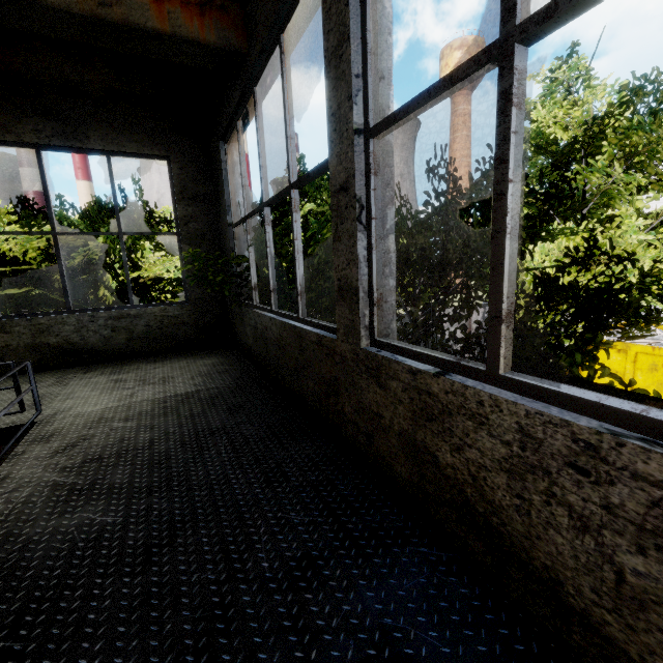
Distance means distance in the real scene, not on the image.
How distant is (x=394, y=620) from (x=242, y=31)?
196 inches

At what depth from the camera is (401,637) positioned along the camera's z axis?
132 cm

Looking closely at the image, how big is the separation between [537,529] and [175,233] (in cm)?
667

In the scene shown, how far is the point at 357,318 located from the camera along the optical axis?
2.24 meters

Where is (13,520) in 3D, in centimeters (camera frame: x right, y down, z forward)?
(-199, 119, 208)

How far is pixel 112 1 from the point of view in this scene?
298cm

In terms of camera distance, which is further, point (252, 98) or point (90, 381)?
point (90, 381)

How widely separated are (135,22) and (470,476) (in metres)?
4.58

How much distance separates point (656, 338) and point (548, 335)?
1323 cm

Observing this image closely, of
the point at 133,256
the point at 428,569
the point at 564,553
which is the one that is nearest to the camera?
the point at 564,553

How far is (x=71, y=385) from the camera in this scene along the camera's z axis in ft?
15.4

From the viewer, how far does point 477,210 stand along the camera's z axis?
5312 mm

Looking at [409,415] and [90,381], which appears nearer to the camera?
[409,415]

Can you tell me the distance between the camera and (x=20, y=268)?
9273mm

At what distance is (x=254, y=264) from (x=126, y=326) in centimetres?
290

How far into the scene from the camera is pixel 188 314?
6410mm

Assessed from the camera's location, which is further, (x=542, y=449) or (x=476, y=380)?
(x=476, y=380)

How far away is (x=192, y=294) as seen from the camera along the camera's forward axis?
21.0ft

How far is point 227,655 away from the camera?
4.23ft

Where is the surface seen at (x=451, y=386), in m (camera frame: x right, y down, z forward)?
(0.57, 0.26, 1.57)

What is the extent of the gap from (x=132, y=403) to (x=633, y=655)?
4.40m

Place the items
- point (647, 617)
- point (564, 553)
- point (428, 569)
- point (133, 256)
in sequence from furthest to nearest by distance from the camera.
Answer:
point (133, 256), point (428, 569), point (564, 553), point (647, 617)

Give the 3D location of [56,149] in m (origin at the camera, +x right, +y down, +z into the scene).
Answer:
(-4.36, -2.88, 5.25)
